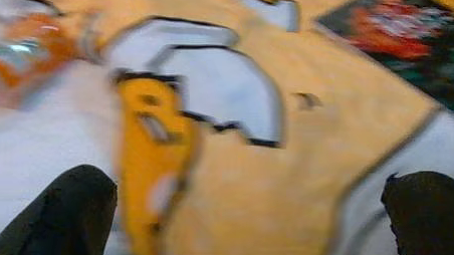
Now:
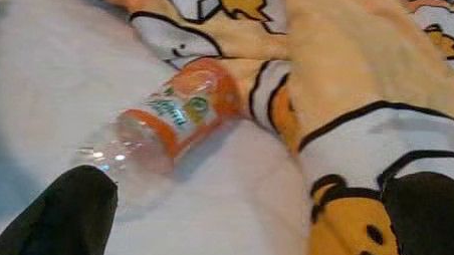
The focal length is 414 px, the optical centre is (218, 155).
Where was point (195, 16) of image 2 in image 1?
out of view
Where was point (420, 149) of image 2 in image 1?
[187, 44]
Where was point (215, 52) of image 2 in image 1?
[50, 12]
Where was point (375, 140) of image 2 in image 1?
[150, 40]
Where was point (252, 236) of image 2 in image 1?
[82, 134]
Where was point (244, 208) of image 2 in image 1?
[77, 118]
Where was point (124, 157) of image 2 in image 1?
out of view
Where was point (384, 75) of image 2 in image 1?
[165, 1]
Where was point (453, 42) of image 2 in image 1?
out of view
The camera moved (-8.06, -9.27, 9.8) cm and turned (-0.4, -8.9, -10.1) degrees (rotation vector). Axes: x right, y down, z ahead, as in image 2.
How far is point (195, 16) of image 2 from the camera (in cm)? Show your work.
Match in image 1: out of view, so can't triangulate
Depth: about 42.9 cm
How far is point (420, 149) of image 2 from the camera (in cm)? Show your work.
Match in image 1: (187, 44)
Lens distortion: small
With the camera's turn undone = (187, 44) rotated by (0.4, 8.9, 10.1) degrees = (271, 42)
Shift in x = 271 - 420 = -149 px
Pixels from centre = 271 - 218 = 53 px
Depth = (focal length * move right - pixels from centre * move ahead) / shift = (414 * (-8.06) - 53 * 9.8) / (-149) = (-3336.84 - 519.4) / (-149) = -3856.24 / (-149) = 25.9 cm
